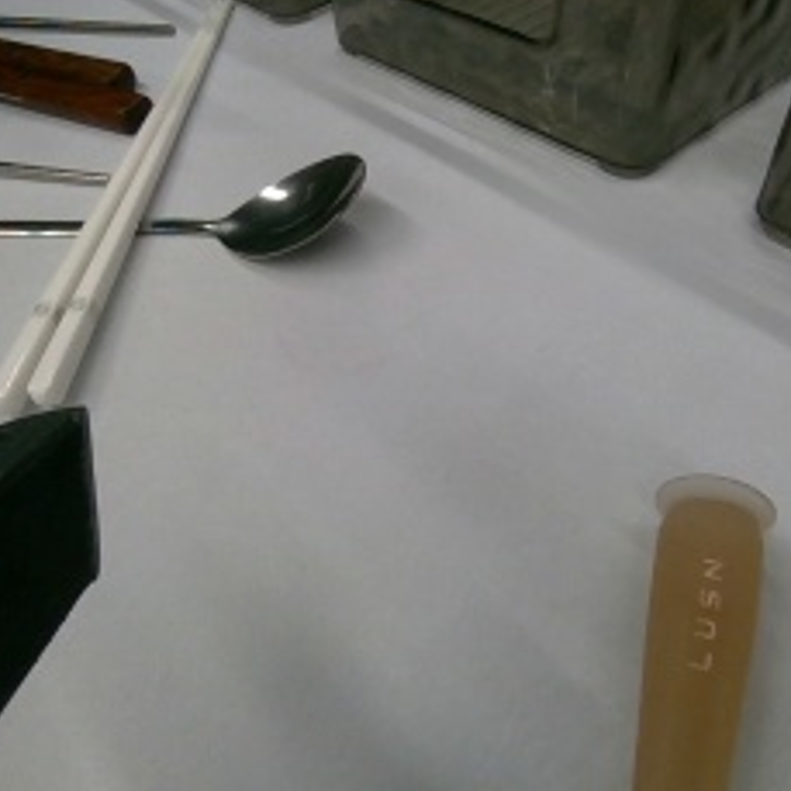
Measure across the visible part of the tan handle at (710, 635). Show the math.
Actual span ≈ 1.7 cm
Endpoints: (649, 630), (755, 639)
Span in pixels = √((755 − 649)² + (639 − 630)²) = 106 px
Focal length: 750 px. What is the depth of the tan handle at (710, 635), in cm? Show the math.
Depth = focal length × actual span / span in pixels = 750 × 1.7 / 106 = 12.0 cm
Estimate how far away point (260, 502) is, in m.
0.164
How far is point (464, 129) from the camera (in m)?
0.253
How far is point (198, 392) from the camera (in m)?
0.188
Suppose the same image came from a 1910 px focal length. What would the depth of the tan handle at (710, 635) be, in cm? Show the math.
Depth = focal length × actual span / span in pixels = 1910 × 1.7 / 106 = 30.6 cm
